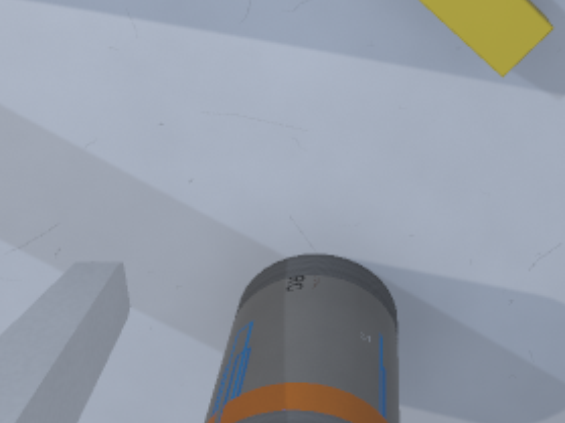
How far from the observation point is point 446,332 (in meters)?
0.329

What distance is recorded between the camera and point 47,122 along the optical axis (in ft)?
0.986

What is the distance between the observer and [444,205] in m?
0.298

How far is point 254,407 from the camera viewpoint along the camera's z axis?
249 mm

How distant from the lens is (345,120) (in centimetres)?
28.5

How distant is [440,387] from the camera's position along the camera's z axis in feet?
1.131

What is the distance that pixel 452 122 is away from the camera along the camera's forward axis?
280 millimetres

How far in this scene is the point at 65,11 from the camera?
0.278m
